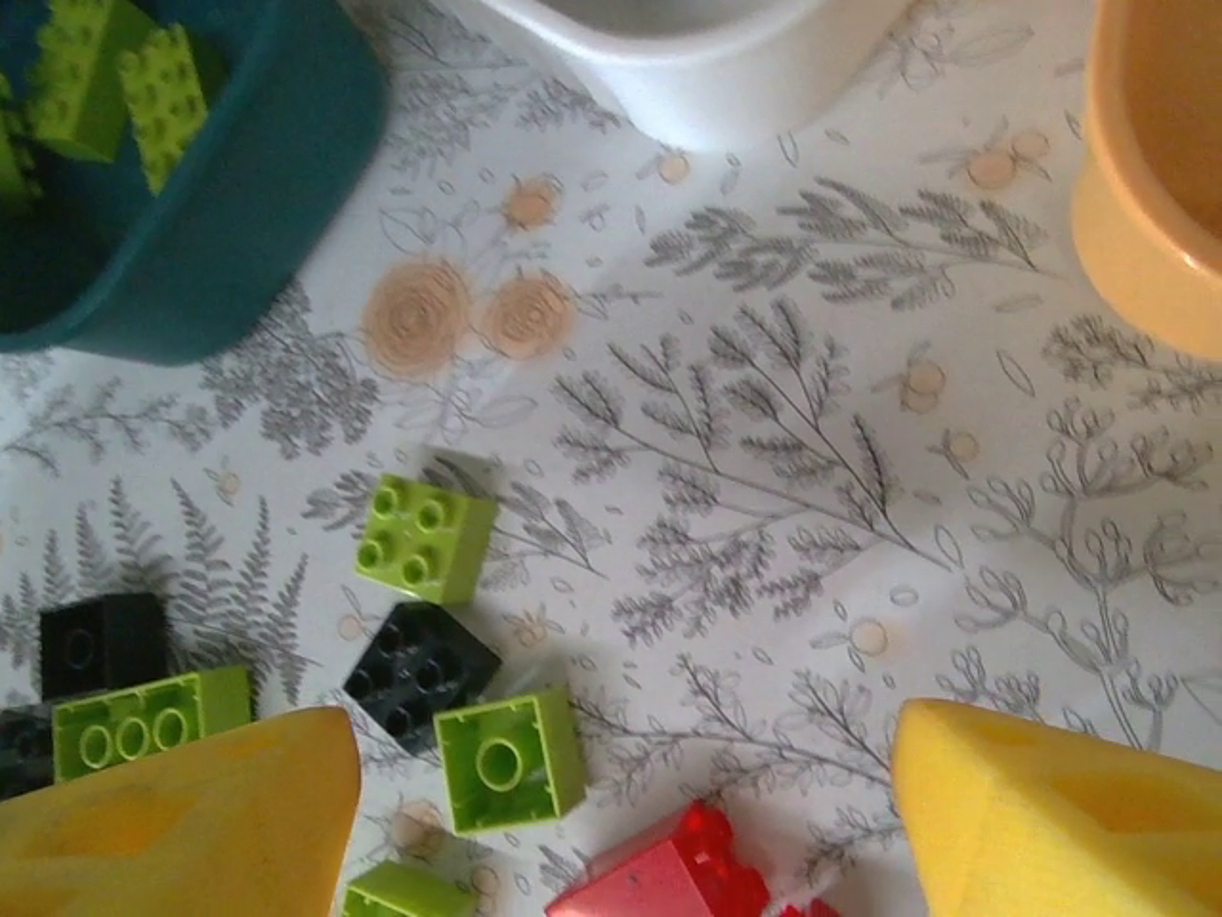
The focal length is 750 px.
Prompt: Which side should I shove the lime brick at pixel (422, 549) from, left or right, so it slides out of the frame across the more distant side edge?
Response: Left

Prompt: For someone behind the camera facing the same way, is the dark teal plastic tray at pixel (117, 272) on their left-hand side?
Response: Yes

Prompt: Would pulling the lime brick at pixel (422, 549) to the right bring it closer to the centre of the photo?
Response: Yes

